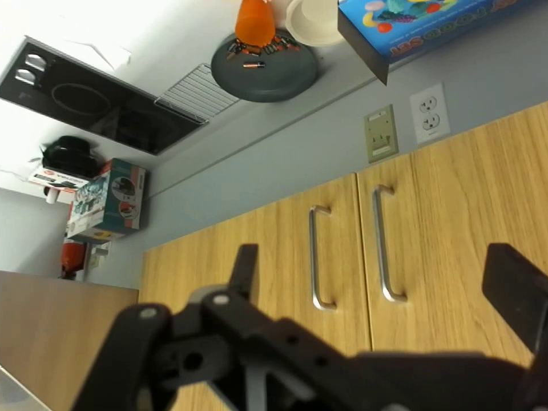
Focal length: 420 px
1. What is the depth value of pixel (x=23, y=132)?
1.36 meters
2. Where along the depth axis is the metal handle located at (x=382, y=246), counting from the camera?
0.37 meters
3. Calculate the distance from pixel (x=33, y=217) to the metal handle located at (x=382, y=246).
1.87 meters
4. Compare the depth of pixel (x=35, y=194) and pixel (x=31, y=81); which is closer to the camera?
pixel (x=31, y=81)
